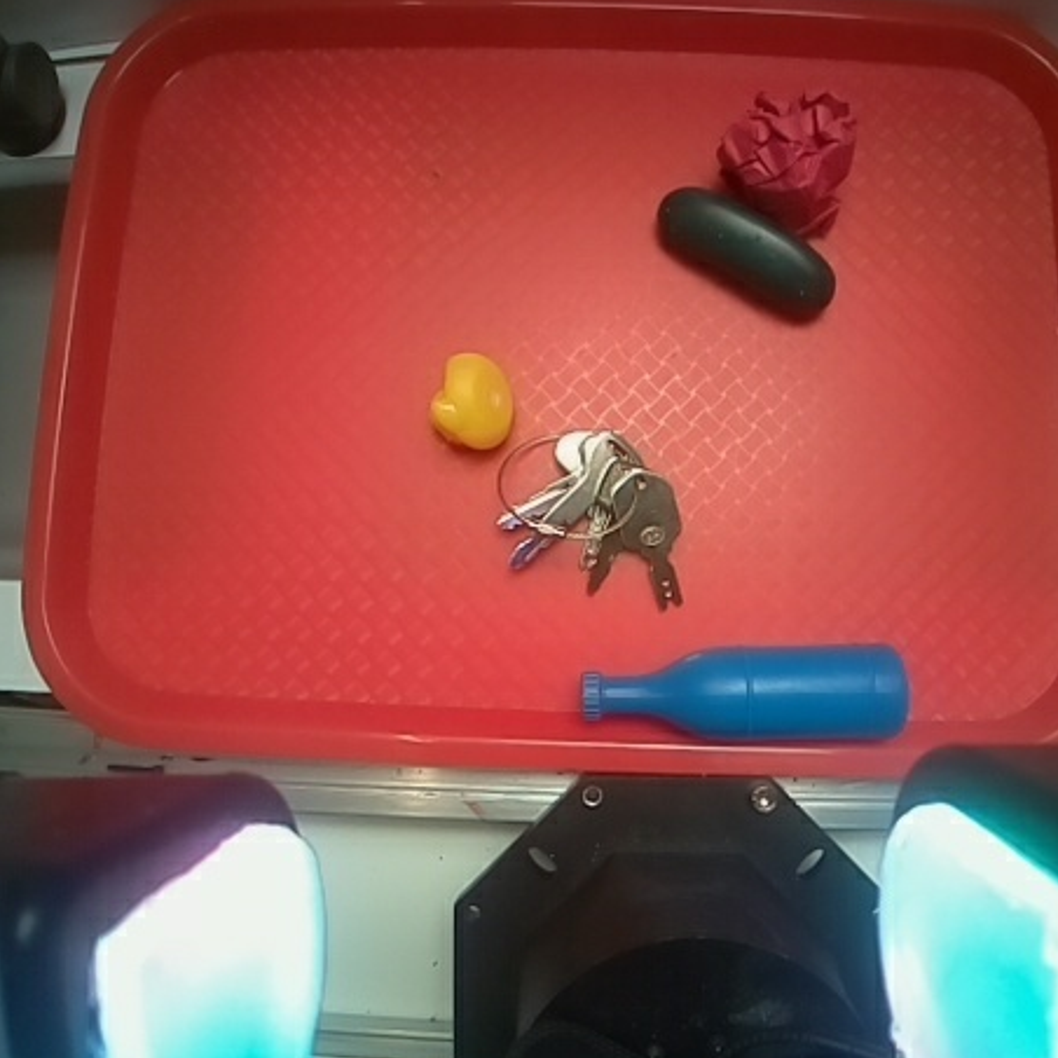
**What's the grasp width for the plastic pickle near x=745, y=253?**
around 2.6 centimeters

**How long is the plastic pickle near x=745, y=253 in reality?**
around 7.3 centimeters

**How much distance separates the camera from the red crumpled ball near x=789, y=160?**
around 27.8 centimeters

